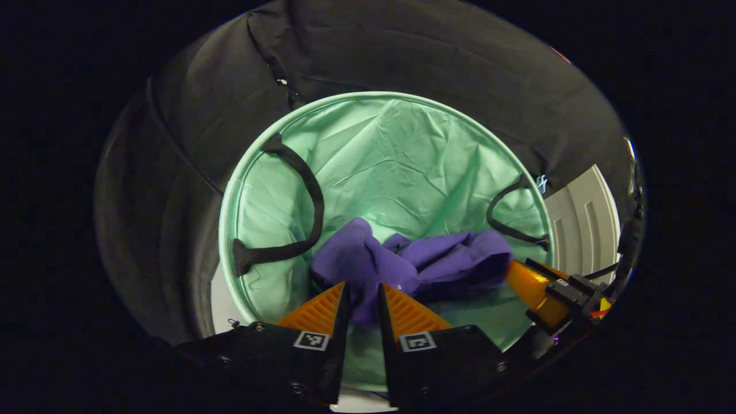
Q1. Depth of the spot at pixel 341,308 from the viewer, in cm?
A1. ~10 centimetres.

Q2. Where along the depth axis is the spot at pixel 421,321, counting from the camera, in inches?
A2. ~3 inches.

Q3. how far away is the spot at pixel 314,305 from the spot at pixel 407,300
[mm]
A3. ~63 millimetres.

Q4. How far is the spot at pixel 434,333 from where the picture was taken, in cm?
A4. ~7 centimetres.

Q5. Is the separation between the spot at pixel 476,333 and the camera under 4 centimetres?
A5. No.

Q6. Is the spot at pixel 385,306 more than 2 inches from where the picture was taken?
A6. Yes.

